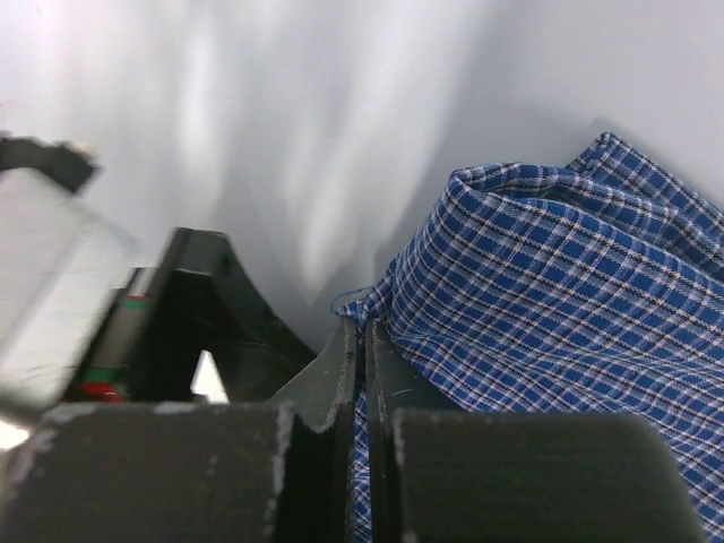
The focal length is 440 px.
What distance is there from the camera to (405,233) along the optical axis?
0.172 metres

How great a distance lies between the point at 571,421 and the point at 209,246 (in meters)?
0.139

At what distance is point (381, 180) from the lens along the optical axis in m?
0.166

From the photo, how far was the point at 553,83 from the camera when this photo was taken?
134 mm

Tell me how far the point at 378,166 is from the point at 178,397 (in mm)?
107

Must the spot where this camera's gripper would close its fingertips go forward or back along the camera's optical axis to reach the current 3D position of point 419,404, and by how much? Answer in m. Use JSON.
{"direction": "back", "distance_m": 0.071}

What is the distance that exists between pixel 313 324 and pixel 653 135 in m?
0.150

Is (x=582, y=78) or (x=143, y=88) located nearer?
(x=582, y=78)

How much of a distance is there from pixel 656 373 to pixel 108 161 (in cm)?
23.7

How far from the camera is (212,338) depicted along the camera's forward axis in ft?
0.558

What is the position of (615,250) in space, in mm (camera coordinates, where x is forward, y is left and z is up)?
(127, -72, 6)

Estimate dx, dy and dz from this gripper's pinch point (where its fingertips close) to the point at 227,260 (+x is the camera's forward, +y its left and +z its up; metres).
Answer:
(0.006, 0.047, 0.021)

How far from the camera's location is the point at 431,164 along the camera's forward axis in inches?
6.18

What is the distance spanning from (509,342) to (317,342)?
0.316 feet

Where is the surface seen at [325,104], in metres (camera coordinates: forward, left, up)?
(0.160, 0.014, 0.061)

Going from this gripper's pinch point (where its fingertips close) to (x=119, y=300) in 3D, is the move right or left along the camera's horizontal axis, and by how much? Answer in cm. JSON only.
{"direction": "left", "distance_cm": 7.2}

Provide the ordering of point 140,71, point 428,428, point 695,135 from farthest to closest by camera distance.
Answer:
point 140,71
point 695,135
point 428,428

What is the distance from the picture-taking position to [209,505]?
0.031m

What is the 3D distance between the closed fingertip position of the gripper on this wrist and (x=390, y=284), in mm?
23

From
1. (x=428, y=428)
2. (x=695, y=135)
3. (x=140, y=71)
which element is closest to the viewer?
(x=428, y=428)

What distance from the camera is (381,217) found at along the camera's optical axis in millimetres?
173

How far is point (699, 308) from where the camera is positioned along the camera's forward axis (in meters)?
0.128

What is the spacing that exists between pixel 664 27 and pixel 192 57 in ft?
0.510

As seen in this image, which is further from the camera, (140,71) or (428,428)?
(140,71)

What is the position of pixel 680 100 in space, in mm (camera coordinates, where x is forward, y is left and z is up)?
(125, -90, 49)

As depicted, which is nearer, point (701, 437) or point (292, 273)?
point (701, 437)

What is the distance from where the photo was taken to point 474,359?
0.156 meters
